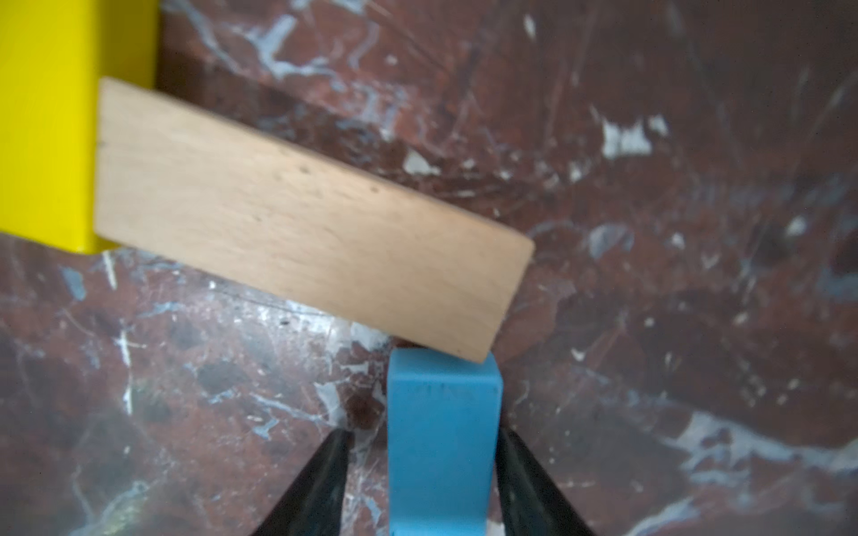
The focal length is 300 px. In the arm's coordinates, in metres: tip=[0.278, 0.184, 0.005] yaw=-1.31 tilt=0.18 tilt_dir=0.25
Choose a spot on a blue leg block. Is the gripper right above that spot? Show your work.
Blue leg block: at (443, 418)
Where the gripper would land: (422, 440)
Offset right in the image ≈ 0.006 m
Offset up in the image ≈ 0.018 m
Image right, in the arm's axes = (cos(yaw), sin(yaw)) = (cos(-1.31), sin(-1.31)) = (0.258, -0.966)
Image up, in the arm's axes = (-sin(yaw), cos(yaw)) = (0.966, 0.258)
Move = offset right × image right + offset up × image up = 0.006 × (0.258, -0.966) + 0.018 × (0.966, 0.258) = (0.019, -0.001) m
New position = tip + move = (0.278, 0.184) + (0.019, -0.001) = (0.297, 0.183) m
Length of the move = √(0.019² + (-0.001)²) = 0.019 m
Lined up (within 0.02 m)? 0.019 < 0.02, so yes
